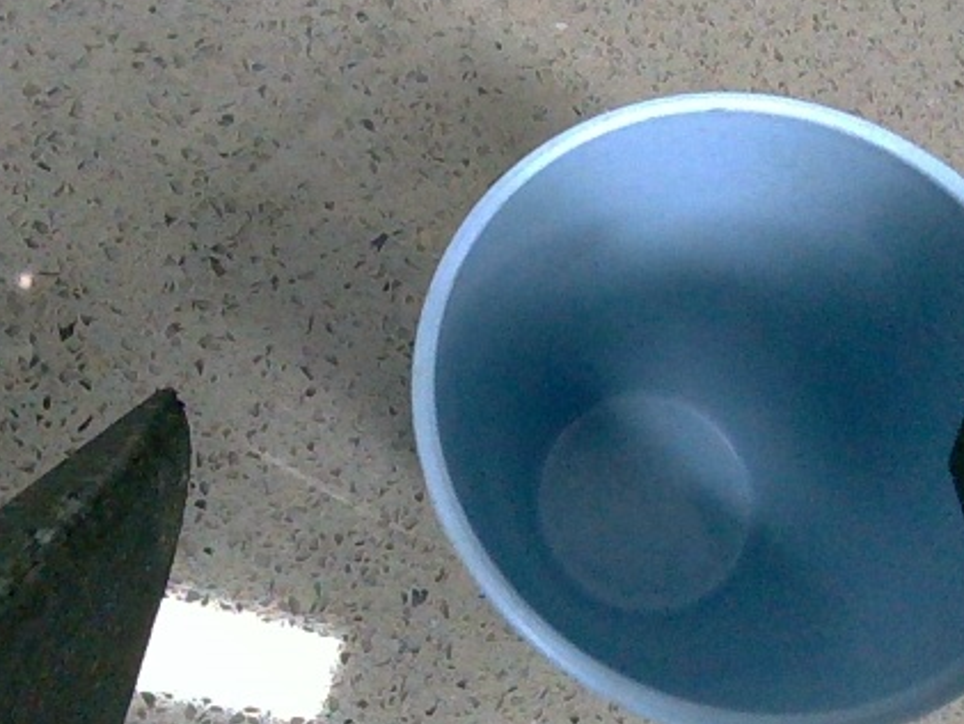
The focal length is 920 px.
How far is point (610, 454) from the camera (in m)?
0.180
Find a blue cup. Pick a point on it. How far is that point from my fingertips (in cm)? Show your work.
Where the fingertips would meet: at (560, 456), depth ≈ 10.2 cm
Blue cup: at (621, 431), depth ≈ 18.0 cm
Ahead = object depth - fingertip depth = 18.0 - 10.2 = 7.8 cm
Right of the fingertips ≈ 1.9 cm
Down from the fingertips ≈ 1.2 cm
Distance = sqrt(ahead^2 + right^2 + down^2) = sqrt(7.8^2 + 1.9^2 + 1.2^2) = 8.1 cm
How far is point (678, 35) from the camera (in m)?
0.232
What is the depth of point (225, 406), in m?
0.179
